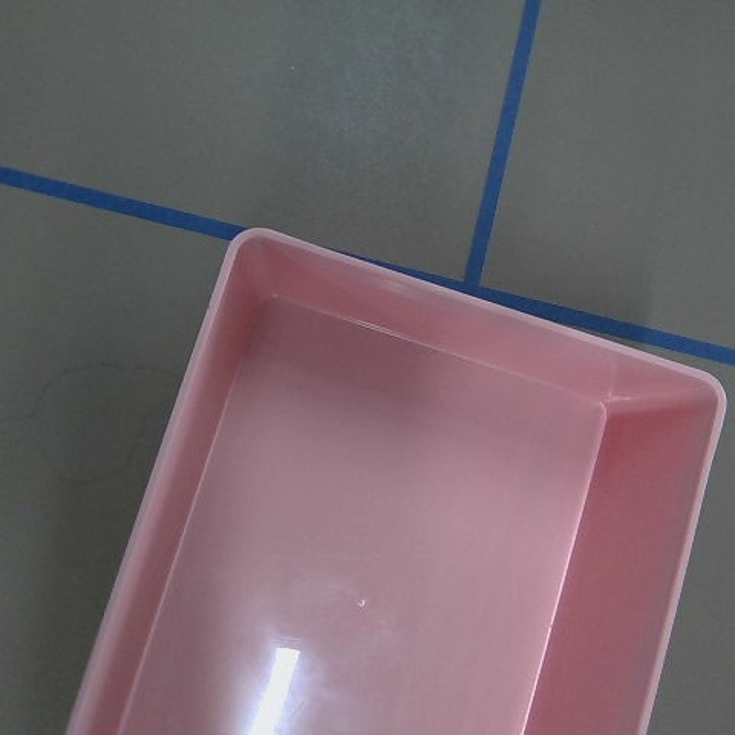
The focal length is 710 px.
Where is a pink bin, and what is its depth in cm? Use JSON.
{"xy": [421, 506], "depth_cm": 42.1}
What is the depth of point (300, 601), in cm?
41.0
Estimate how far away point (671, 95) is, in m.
0.461
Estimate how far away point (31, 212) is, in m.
0.417
